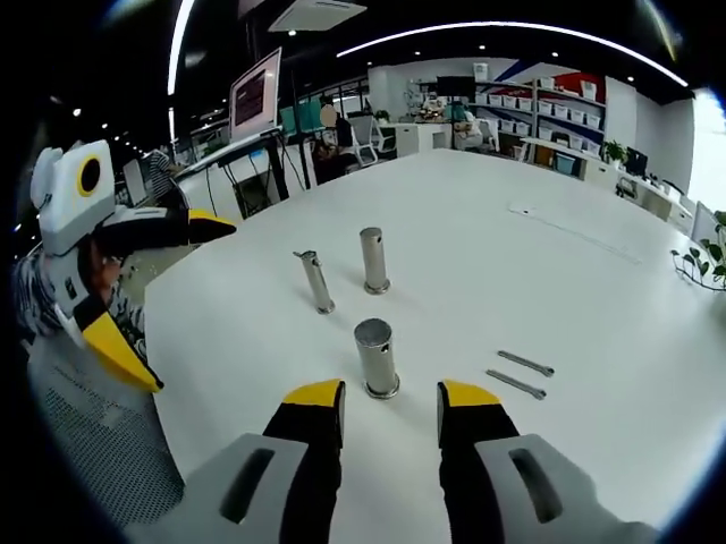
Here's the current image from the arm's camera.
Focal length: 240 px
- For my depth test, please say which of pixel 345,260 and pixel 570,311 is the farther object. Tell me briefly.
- Farther: pixel 345,260
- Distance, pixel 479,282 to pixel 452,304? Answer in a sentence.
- My estimate is 0.047 metres.
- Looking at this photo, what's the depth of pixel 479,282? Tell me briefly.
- Somewhere near 0.238 metres.
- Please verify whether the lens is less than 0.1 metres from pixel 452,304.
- no
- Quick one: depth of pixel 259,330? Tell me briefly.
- Around 0.211 metres.
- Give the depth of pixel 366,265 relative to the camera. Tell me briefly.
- 0.225 metres, roughly.
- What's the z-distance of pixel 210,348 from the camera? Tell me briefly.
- Depth: 0.193 metres.
